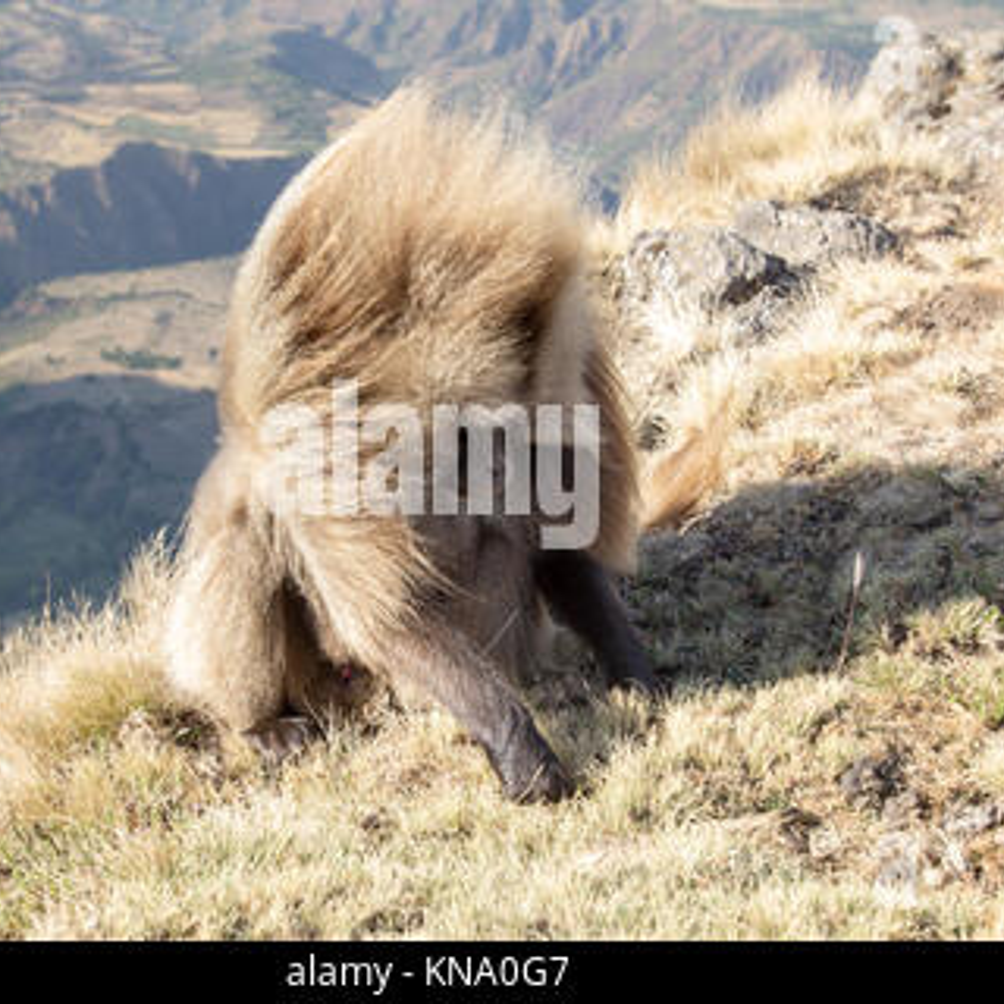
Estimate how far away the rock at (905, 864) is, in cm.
310.8
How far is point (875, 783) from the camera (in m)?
3.48
